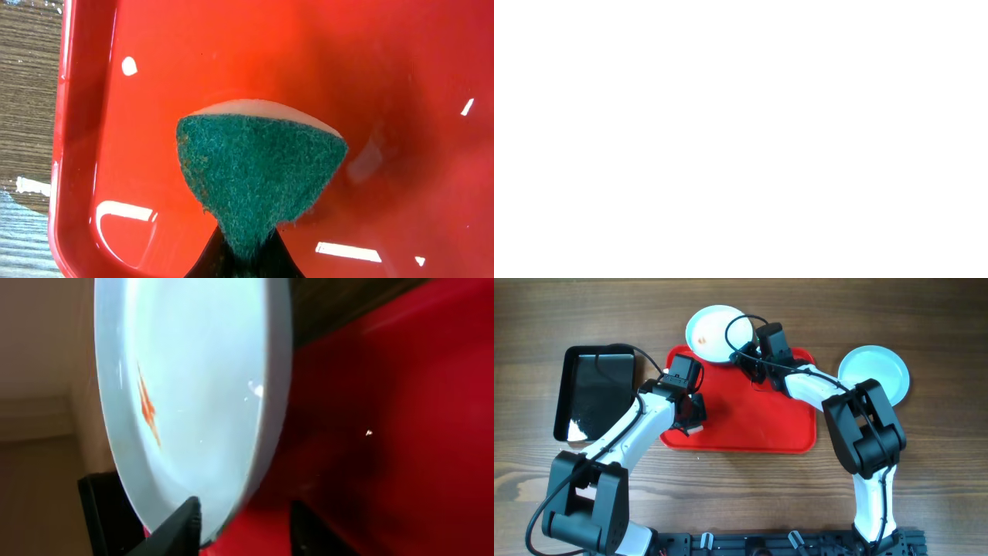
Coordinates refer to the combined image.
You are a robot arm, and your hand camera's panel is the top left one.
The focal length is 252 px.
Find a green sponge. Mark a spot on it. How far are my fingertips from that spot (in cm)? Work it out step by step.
Where the fingertips would meet: at (244, 228), depth ≈ 9.5 cm
Green sponge: at (259, 170), depth ≈ 7.0 cm
Forward = object depth - fingertip depth = 7.0 - 9.5 = -2.5 cm
Right of the fingertips ≈ 0.4 cm
Down from the fingertips ≈ -2.5 cm
Straight-line distance = √(forward² + right² + down²) = √((-2.5)² + 0.4² + (-2.5)²) = 3.6 cm
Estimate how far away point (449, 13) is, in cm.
11.7
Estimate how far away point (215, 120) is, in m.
0.07
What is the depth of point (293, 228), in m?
0.14
